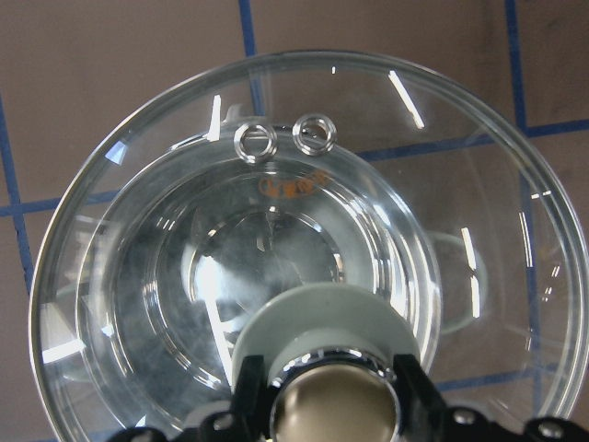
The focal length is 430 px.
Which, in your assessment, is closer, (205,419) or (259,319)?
(205,419)

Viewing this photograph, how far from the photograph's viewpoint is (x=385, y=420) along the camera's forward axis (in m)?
0.134

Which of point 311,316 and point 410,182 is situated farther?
point 410,182

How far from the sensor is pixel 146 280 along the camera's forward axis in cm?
23.1

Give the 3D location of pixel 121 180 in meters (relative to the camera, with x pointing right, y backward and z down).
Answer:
(-0.083, -0.198, -0.017)

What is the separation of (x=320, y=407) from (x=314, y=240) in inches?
5.59

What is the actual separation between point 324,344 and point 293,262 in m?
0.125

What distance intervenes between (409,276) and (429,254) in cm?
1.8

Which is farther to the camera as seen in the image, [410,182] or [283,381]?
[410,182]

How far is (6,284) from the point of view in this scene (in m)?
0.397

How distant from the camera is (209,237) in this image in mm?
249

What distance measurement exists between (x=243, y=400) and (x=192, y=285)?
132 mm

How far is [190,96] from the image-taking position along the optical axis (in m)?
0.185

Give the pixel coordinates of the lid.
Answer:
(286, 230)

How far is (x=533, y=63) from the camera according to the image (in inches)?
15.12

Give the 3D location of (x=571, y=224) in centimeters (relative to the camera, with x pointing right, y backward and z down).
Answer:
(11.9, -18.7, 0.3)

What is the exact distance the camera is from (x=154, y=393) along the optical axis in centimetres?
22.7

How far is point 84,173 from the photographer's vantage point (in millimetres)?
182
